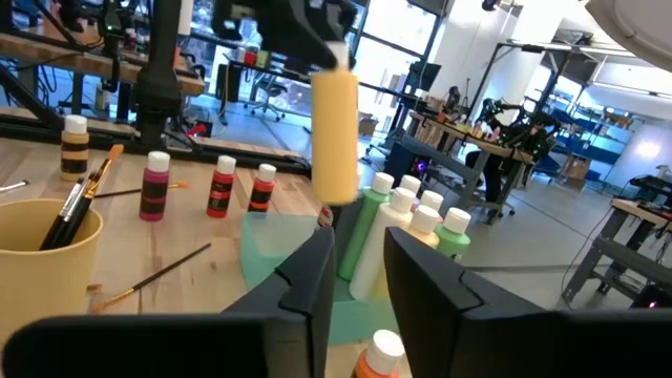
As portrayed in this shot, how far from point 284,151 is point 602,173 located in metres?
6.05

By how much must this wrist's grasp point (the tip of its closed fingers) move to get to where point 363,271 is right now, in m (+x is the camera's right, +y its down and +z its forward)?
(0.029, 0.096, 0.345)

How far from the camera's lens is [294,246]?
51.3 cm

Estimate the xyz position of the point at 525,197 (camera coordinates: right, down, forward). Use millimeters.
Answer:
(2911, 192, 5154)

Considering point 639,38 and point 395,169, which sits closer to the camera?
point 639,38

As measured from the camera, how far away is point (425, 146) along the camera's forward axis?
354.3 centimetres

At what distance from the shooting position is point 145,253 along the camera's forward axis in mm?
429

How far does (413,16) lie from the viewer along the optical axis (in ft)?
16.11

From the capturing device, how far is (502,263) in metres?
2.80

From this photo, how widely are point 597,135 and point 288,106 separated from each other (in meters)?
4.70

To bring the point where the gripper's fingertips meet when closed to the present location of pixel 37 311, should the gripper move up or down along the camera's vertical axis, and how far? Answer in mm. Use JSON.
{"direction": "down", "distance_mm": 81}

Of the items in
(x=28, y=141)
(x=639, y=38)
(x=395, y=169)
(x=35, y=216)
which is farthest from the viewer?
(x=395, y=169)

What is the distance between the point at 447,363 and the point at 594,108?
21.343 feet

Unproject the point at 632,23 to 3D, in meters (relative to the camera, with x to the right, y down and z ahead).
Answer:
(0.197, -0.106, 0.222)

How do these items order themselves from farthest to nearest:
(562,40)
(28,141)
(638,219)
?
(562,40), (638,219), (28,141)

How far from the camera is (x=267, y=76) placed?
477.2 cm

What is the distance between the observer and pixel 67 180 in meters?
0.52

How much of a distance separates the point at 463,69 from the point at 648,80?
99.24 inches

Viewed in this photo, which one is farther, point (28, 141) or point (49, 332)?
point (28, 141)

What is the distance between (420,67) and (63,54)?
3360mm

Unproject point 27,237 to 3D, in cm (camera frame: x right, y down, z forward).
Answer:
(-26.6, 4.6, 29.3)

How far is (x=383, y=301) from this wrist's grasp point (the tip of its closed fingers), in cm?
29.3

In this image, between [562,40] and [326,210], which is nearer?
[326,210]

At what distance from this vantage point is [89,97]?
268.9 cm

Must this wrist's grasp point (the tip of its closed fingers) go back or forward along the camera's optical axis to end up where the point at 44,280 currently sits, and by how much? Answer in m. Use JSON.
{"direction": "forward", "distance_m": 0.146}

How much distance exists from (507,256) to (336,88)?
3.10 metres

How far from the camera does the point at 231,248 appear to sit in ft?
1.62
